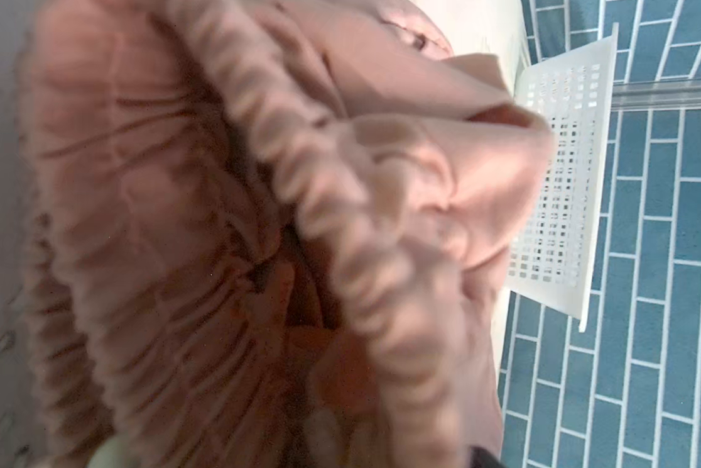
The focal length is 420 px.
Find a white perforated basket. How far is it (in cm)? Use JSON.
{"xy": [564, 87], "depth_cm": 52.2}
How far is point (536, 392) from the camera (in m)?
0.732
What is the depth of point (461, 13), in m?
0.345
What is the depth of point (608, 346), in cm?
69.2
